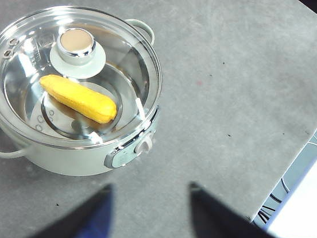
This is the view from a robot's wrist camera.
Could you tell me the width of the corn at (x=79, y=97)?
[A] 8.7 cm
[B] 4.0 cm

B

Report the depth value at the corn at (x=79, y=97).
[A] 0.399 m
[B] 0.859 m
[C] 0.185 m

A

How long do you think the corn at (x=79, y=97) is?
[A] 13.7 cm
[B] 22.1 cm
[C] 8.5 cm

A

